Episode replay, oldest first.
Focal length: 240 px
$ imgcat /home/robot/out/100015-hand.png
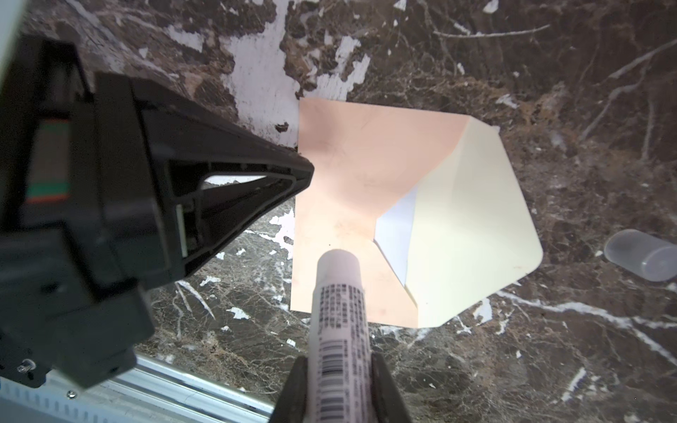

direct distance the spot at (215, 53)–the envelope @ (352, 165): 112 millimetres.
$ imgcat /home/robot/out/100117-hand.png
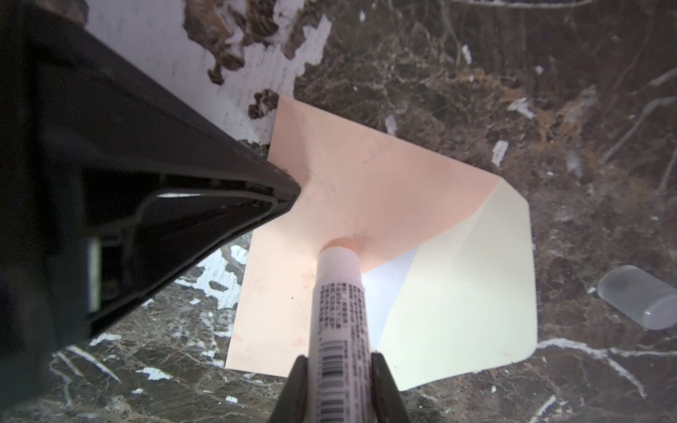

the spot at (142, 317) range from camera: 140 millimetres.
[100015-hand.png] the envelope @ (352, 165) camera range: 168 millimetres.
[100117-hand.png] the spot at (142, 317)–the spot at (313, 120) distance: 145 millimetres.
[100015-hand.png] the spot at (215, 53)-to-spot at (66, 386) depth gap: 97 millimetres.
